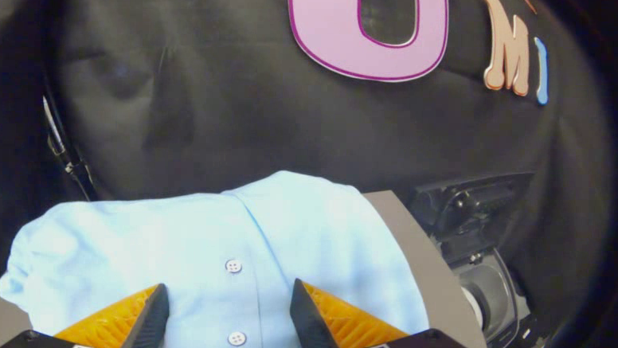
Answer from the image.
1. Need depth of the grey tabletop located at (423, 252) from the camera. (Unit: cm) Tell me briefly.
Looking through the camera, the grey tabletop located at (423, 252) is about 19.3 cm away.
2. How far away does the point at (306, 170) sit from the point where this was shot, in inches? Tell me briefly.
Seen from the camera, the point at (306, 170) lies at a depth of 18.0 in.
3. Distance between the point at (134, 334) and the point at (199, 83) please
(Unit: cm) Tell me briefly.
The point at (199, 83) lies at a distance from the point at (134, 334) of about 34.3 cm.
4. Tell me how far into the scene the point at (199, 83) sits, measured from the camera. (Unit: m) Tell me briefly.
The z-distance from the camera to the point at (199, 83) is 0.317 m.
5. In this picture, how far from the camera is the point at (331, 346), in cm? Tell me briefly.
Relative to the camera, the point at (331, 346) sits at a depth of 8.0 cm.
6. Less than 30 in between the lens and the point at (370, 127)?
Yes.
